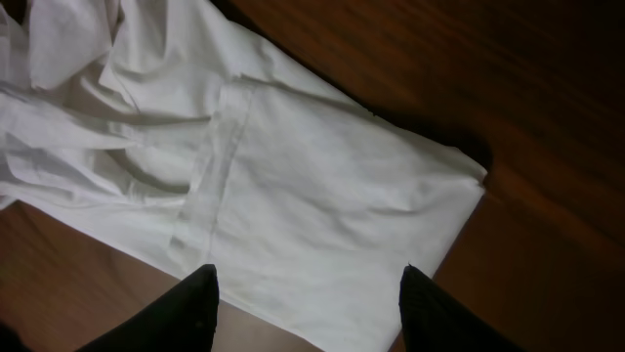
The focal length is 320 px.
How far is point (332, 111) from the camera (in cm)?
23.3
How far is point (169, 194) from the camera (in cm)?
26.2
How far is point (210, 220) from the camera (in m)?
0.262
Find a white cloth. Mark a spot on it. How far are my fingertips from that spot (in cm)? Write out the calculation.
Where the fingertips would meet: at (308, 291), depth ≈ 9.5 cm
White cloth: at (207, 159), depth ≈ 25.5 cm
Forward = object depth − fingertip depth = 25.5 − 9.5 = 16.0 cm
Right of the fingertips ≈ -8.2 cm
Down from the fingertips ≈ -4.7 cm
Total distance = √(forward² + right² + down²) = √(16.0² + (-8.2)² + (-4.7)²) = 18.6 cm
